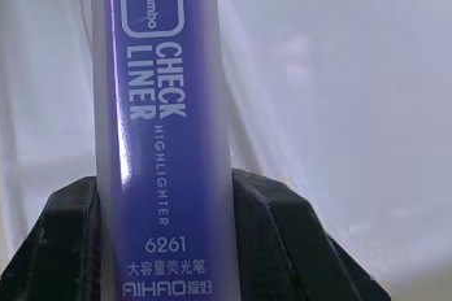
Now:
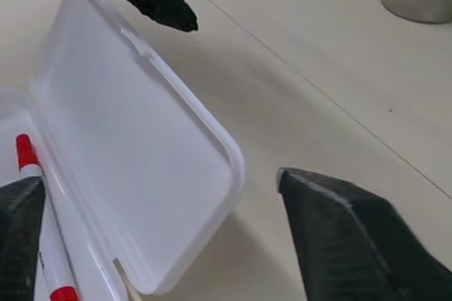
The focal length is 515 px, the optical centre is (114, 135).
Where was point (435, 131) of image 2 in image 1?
out of view
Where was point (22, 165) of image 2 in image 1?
hidden
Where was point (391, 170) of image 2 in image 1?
out of view
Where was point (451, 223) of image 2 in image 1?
out of view
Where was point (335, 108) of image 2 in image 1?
out of view
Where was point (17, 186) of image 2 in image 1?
on the gripper
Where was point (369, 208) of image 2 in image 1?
on the gripper
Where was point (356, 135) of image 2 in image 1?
out of view
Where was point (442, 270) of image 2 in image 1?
on the gripper
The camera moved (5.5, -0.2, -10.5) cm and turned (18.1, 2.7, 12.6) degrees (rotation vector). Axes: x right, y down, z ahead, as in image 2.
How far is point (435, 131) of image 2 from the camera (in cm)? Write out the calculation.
In image 1: out of view, so can't triangulate
Estimated depth ~ 33.6 cm
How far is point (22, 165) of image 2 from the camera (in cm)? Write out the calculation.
In image 1: hidden, so can't triangulate
Estimated depth ~ 31.9 cm
